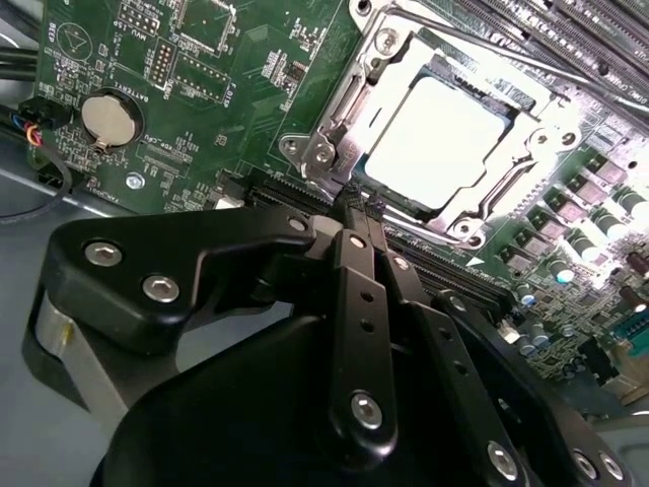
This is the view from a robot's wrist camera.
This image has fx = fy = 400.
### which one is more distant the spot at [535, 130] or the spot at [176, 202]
the spot at [176, 202]

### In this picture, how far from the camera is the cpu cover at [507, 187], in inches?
6.5 inches

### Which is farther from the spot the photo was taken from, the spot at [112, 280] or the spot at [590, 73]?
the spot at [590, 73]

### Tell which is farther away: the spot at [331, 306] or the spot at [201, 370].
the spot at [331, 306]

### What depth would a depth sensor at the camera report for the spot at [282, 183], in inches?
6.7 inches

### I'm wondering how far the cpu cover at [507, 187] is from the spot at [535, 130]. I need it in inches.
1.0 inches

